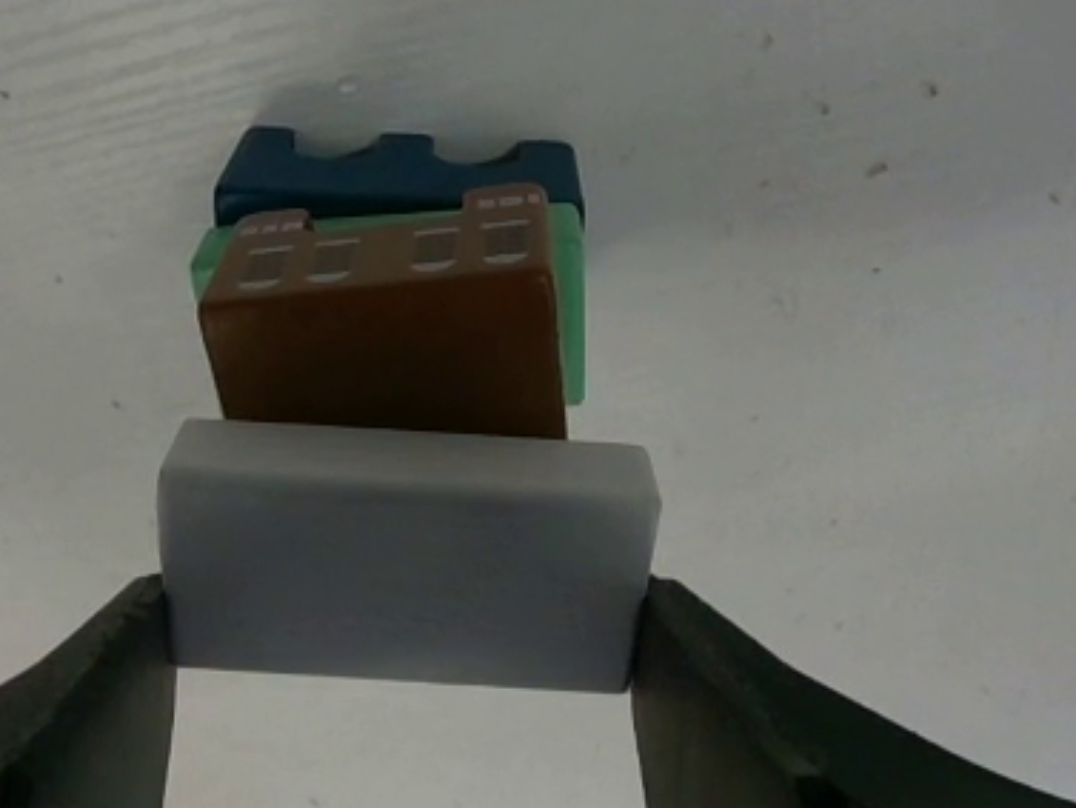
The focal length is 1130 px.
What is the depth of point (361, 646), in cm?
13.8
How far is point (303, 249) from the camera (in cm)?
14.7
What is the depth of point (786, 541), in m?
0.251
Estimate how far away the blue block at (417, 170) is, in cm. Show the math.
Real size ≈ 6.1 cm
Endpoints: (220, 176), (576, 167)
Apparent size = √((576 - 220)² + (176 - 167)²) = 356 px
Depth = focal length · real size / apparent size = 1130 · 6.1 / 356 = 19.4 cm
